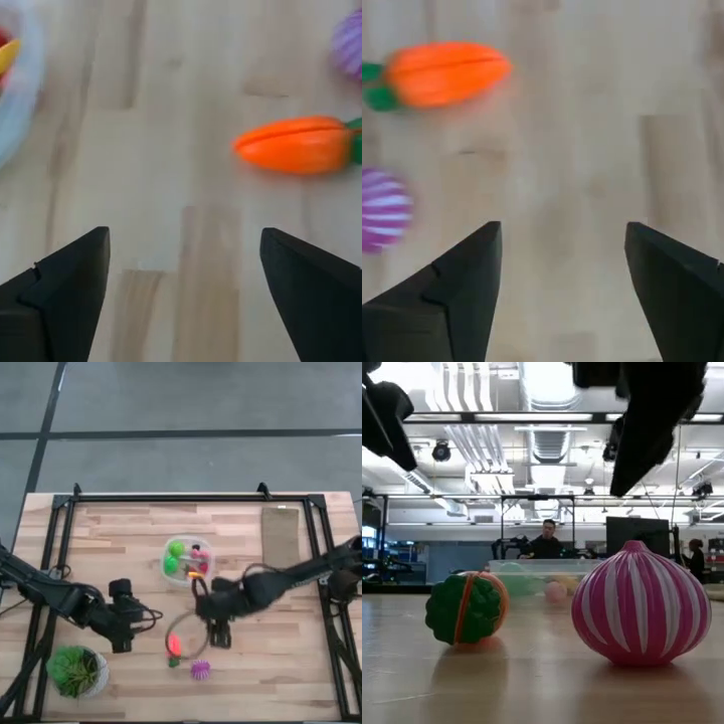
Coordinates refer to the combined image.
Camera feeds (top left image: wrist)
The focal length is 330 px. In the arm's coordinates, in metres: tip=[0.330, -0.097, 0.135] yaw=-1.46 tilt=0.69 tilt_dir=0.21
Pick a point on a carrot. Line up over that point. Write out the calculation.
Carrot: at (305, 146)
Spot straight below the gripper: (187, 272)
Gap right in the image ≈ 0.079 m
Gap up in the image ≈ 0.073 m
Image right, in the arm's axes = (cos(yaw), sin(yaw)) = (cos(-1.46), sin(-1.46)) = (0.111, -0.994)
Image up, in the arm's axes = (-sin(yaw), cos(yaw)) = (0.994, 0.111)
Move = gap right * image right + gap up * image up = 0.079 * (0.111, -0.994) + 0.073 * (0.994, 0.111) = (0.081, -0.070) m
Goal = tip + move = (0.330, -0.097) + (0.081, -0.070) = (0.411, -0.167) m
Length of the move = sqrt(0.081^2 + (-0.070)^2) = 0.107 m
Lined up to begin with (within 0.02 m)? 0.107 >= 0.02, so no
